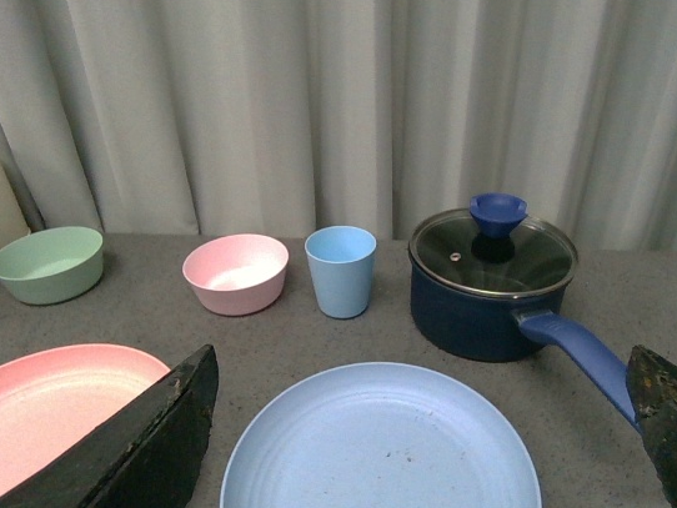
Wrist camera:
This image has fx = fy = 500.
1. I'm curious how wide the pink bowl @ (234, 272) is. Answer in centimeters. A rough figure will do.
around 12 cm
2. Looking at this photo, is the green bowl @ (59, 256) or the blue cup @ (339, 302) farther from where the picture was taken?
the green bowl
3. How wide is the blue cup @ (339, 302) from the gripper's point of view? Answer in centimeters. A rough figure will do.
around 7 cm
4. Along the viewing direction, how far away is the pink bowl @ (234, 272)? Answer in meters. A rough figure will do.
around 0.63 m
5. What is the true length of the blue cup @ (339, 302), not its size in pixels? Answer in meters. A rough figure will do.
around 0.11 m
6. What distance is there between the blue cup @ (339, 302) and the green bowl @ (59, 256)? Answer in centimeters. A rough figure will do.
around 39 cm
